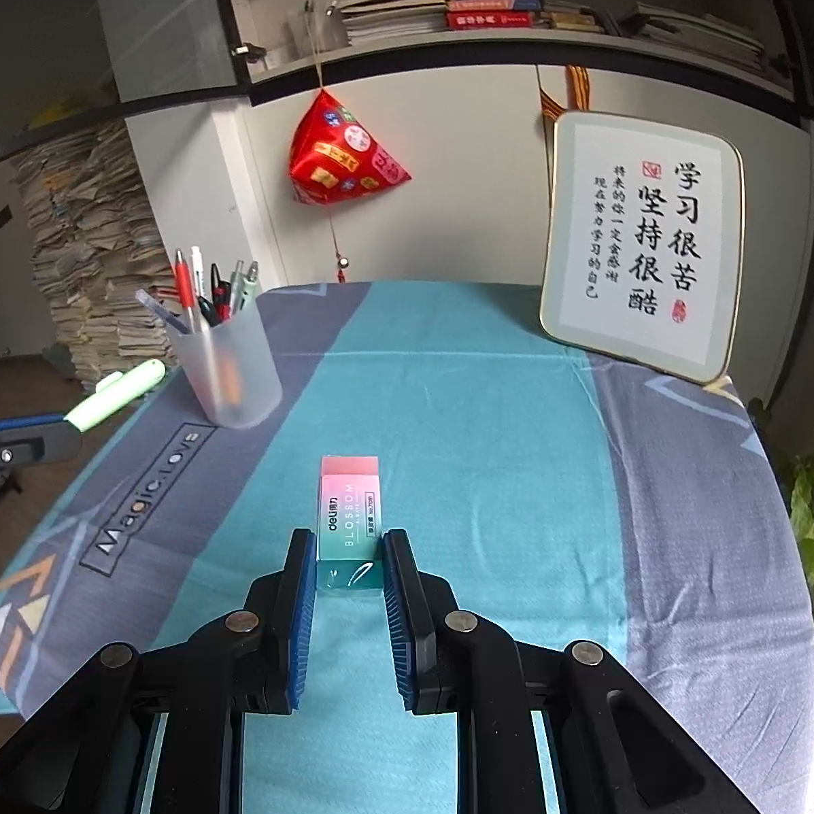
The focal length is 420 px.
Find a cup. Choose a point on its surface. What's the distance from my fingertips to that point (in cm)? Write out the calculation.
Where the fingertips would meet: at (351, 549), depth ≈ 12.9 cm
Cup: at (228, 363), depth ≈ 30.7 cm
Ahead = object depth − fingertip depth = 30.7 − 12.9 = 17.8 cm
Right of the fingertips ≈ -9.2 cm
Down from the fingertips ≈ -9.0 cm
Total distance = √(ahead² + right² + down²) = √(17.8² + (-9.2)² + (-9.0)²) = 22.0 cm
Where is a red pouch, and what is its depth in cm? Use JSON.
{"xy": [337, 160], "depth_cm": 51.0}
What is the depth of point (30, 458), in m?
0.146
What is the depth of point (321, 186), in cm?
54.2
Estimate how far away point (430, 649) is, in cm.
7.1
